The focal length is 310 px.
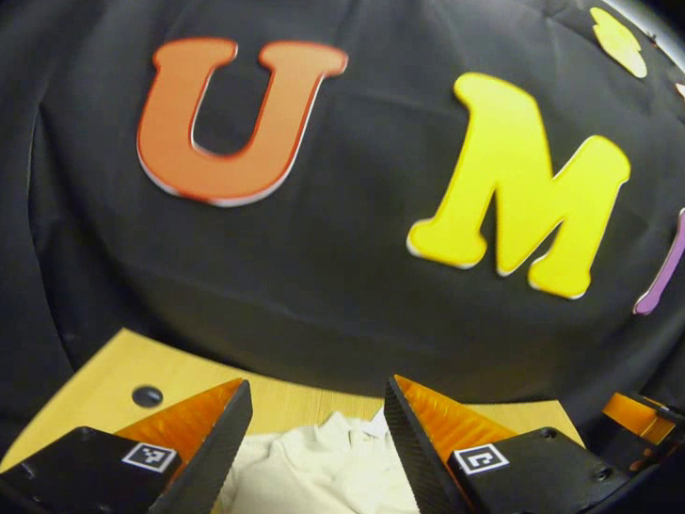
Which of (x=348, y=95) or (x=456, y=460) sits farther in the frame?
(x=348, y=95)

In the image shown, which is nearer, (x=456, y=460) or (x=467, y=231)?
(x=456, y=460)

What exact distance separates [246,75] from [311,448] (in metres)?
0.604

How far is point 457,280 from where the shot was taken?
445 millimetres

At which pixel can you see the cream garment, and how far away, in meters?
[320,484], 0.307 meters

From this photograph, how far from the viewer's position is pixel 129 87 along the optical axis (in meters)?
0.276

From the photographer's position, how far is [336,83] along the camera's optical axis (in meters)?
0.323

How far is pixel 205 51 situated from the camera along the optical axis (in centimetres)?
28.1

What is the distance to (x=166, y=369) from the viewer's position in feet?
1.411

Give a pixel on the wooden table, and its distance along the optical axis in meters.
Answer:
(122, 376), 0.373 meters

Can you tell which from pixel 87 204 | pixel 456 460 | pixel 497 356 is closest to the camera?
pixel 456 460

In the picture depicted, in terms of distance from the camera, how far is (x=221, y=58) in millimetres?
291

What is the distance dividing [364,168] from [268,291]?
252mm

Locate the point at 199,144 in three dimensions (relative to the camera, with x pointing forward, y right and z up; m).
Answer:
(0.338, -0.187, 0.169)

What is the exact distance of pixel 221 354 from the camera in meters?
0.504

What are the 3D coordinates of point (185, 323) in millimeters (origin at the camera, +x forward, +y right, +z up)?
(473, -278, -135)

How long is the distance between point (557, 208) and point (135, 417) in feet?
2.450

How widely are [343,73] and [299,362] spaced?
1.729ft

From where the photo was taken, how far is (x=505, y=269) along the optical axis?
1.408ft
